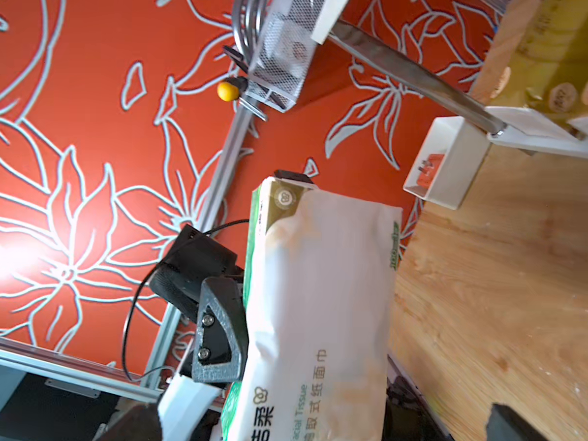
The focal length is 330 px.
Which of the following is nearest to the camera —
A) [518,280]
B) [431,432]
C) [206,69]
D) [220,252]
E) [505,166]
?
[220,252]

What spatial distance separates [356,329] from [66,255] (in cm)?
70.3

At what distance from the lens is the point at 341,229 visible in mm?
192

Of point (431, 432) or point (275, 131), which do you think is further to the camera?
point (275, 131)

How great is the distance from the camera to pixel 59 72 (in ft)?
2.156

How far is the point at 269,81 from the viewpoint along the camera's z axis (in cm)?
54.3

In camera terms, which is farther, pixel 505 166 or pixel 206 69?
pixel 206 69

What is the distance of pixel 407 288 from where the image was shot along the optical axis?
2.121 feet

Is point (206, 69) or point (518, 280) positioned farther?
point (206, 69)

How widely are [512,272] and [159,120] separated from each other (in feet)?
2.163

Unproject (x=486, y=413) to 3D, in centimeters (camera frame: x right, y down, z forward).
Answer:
(23.4, 21.9, 36.8)

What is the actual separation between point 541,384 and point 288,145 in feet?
1.859

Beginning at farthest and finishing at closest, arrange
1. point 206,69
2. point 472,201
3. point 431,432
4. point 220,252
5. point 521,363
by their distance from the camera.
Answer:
1. point 206,69
2. point 472,201
3. point 431,432
4. point 521,363
5. point 220,252

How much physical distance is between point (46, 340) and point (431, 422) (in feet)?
2.474

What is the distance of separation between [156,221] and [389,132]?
52.3 cm

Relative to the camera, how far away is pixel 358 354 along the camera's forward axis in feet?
0.635

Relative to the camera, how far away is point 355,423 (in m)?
0.192

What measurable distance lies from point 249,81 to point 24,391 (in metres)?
0.812

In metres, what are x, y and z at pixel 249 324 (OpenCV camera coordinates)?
(-0.024, 0.053, 0.182)

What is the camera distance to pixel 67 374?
70.7 cm

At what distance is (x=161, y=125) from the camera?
0.683 meters

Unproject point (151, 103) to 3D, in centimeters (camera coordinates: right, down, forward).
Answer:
(-26.7, -20.7, 67.6)

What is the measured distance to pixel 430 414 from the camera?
0.457m
